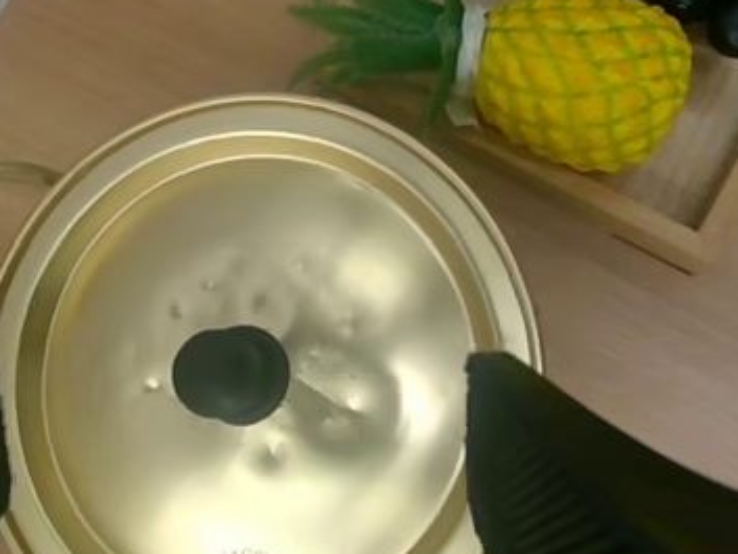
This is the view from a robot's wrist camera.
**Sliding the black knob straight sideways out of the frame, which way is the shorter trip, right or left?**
left

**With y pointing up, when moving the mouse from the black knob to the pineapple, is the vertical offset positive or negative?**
positive

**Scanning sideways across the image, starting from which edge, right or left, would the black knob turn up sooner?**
left

